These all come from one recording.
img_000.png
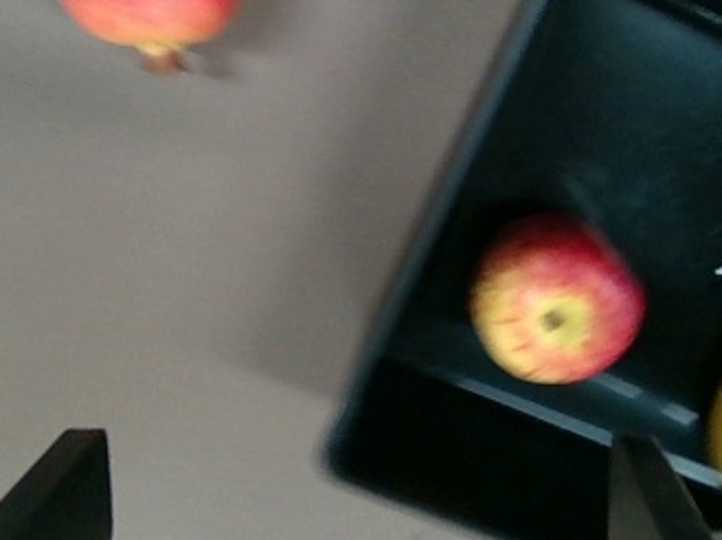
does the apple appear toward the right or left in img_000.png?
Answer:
right
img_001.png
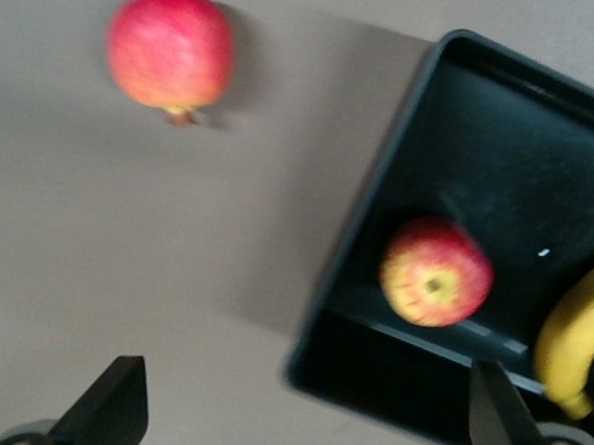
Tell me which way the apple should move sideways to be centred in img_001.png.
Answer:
left
